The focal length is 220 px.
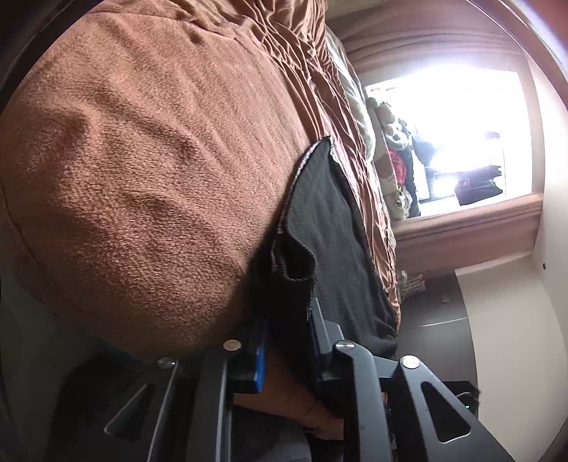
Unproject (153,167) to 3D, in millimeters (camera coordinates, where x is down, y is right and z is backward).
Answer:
(-32, -53, -72)

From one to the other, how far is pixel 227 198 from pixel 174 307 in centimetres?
6.3

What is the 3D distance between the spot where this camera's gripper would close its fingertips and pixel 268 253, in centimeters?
3.3

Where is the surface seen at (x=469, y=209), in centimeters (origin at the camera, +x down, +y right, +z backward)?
(-34.3, 167.6, -146.4)

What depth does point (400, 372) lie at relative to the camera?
0.064 m

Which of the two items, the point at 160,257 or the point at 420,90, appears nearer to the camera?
the point at 160,257

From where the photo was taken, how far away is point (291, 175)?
8.16 inches

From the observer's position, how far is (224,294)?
98 mm

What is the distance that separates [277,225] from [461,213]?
6.889ft

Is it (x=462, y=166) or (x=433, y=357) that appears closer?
(x=433, y=357)

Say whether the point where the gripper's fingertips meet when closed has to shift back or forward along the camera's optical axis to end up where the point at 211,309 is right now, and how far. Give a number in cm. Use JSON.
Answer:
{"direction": "back", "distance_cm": 4.2}

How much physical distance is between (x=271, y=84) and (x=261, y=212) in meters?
0.194

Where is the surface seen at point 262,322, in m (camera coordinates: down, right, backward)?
(0.036, -0.011, -0.100)

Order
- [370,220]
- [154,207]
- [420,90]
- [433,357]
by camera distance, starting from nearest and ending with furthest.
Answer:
[154,207]
[370,220]
[433,357]
[420,90]

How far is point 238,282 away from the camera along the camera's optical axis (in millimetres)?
107

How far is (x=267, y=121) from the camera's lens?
0.619ft

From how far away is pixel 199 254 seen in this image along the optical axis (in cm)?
8.8

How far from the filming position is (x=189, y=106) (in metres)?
0.094

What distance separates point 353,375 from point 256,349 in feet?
0.129

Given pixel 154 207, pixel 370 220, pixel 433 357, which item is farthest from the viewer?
pixel 433 357

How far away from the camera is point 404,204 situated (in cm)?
176.7

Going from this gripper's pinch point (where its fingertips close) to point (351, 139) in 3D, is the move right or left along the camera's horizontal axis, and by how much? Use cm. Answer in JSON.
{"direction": "right", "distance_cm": 20.1}

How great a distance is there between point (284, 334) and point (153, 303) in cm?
7.2

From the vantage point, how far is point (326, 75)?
2.212 feet

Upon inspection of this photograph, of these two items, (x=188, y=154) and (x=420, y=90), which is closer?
(x=188, y=154)

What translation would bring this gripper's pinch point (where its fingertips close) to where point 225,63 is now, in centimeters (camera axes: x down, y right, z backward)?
(-19.6, -5.3, -0.5)

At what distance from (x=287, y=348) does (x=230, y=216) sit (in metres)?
0.080
